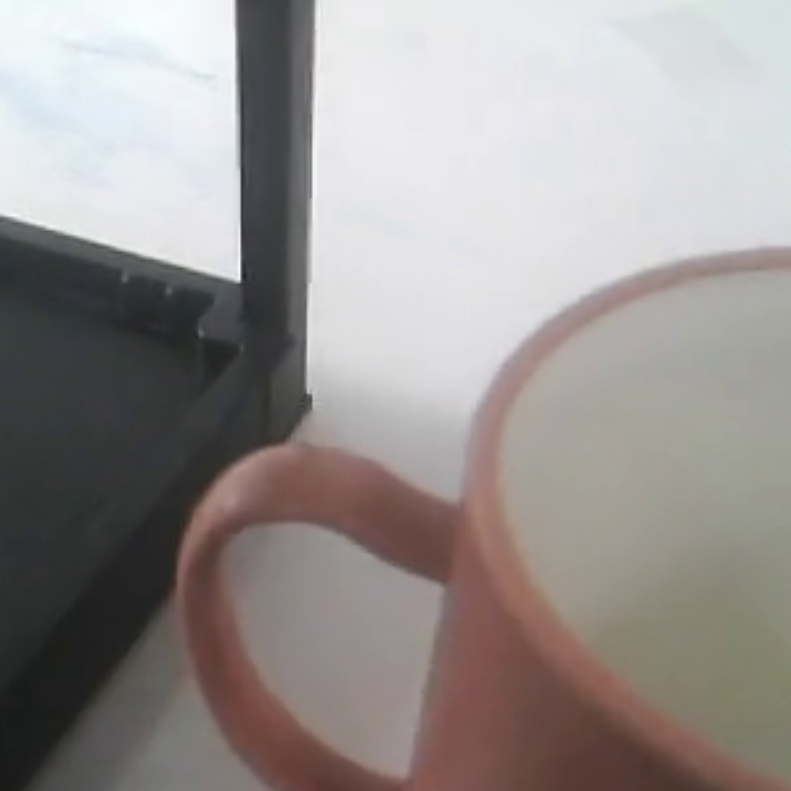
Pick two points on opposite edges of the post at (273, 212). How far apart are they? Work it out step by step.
True size ≈ 1.2 cm
Opposite edges: (242, 212), (308, 212)
Size in the image = 308 - 242 = 66 px
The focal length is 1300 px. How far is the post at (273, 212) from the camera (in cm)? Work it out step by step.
Distance = focal length × true size / size in the image = 1300 × 1.2 / 66 = 23.6 cm
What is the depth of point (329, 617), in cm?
22.9
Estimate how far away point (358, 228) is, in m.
0.324
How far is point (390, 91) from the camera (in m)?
0.379
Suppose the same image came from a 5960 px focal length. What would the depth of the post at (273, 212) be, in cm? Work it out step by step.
Distance = focal length × true size / size in the image = 5960 × 1.2 / 66 = 108.4 cm
